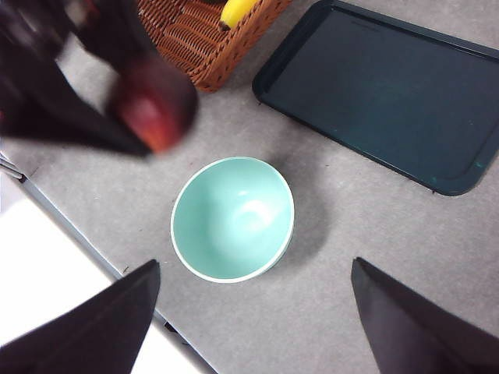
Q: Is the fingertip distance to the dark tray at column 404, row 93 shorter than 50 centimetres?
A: Yep.
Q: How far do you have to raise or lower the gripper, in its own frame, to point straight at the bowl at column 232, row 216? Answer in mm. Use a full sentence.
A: For the arm to point straight at the bowl at column 232, row 216, its up/down shift in the gripper's own frame is 95 millimetres down.
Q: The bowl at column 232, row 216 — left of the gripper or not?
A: Yep.
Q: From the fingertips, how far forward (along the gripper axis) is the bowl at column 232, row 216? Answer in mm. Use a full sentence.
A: The forward offset of the bowl at column 232, row 216 from the gripper's fingertips along the gripper's pointing direction is 237 millimetres.
